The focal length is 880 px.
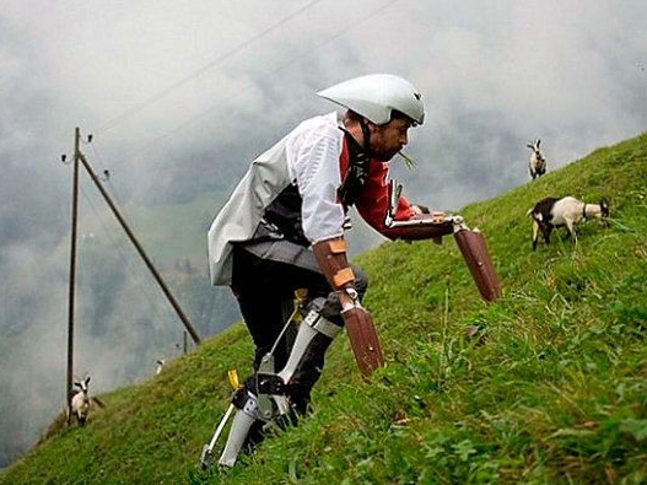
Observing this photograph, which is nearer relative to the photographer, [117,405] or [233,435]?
[233,435]

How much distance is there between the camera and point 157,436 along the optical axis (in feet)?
46.5

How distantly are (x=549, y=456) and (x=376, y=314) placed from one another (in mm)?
10835

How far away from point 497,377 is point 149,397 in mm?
14580

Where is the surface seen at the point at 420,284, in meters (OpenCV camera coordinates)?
(1.55, 0.67, 14.22)

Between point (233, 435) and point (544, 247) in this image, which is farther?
point (544, 247)

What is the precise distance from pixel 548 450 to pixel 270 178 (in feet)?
9.90

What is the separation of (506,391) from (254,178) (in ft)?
8.42

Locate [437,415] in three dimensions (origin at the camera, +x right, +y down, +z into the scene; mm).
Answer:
(432, 656, 3358)

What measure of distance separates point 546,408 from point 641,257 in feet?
4.34

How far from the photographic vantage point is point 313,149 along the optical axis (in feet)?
16.3

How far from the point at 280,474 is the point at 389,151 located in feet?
6.63

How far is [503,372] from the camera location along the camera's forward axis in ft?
11.2

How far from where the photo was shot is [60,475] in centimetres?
1594

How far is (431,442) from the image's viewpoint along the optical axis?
10.1 feet

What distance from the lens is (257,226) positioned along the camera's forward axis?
539 cm

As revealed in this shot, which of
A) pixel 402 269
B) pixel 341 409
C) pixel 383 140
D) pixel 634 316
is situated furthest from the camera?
pixel 402 269

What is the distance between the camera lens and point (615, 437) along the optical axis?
249 cm

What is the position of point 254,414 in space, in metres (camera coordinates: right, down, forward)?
(-0.44, 1.09, 5.62)

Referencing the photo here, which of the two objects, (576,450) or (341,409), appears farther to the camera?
(341,409)

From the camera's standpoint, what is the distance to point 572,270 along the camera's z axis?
4.55 metres

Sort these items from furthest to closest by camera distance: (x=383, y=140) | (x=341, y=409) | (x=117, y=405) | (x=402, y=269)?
(x=117, y=405) → (x=402, y=269) → (x=383, y=140) → (x=341, y=409)

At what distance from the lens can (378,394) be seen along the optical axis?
159 inches
